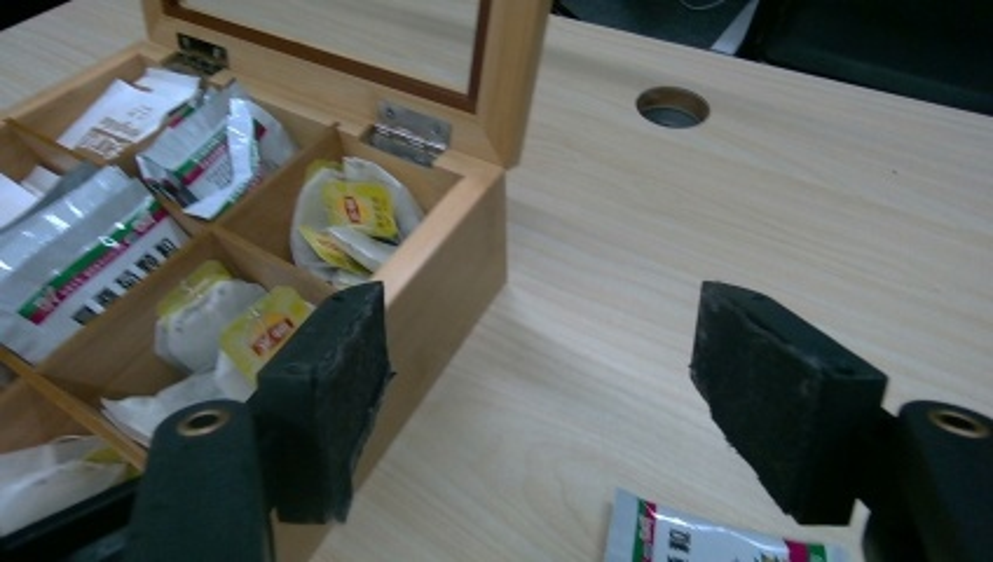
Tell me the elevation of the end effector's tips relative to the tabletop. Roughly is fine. 5 inches
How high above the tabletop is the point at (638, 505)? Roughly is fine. 0 inches
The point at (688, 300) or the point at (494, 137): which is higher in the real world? the point at (494, 137)
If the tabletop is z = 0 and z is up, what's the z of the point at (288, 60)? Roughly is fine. 3 inches
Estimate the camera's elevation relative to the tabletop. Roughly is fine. 8 inches
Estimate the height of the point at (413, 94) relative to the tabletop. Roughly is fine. 3 inches
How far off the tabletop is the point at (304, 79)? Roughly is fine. 3 inches
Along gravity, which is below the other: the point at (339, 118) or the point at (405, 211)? the point at (405, 211)
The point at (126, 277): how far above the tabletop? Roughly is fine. 3 inches
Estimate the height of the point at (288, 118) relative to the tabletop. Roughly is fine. 3 inches
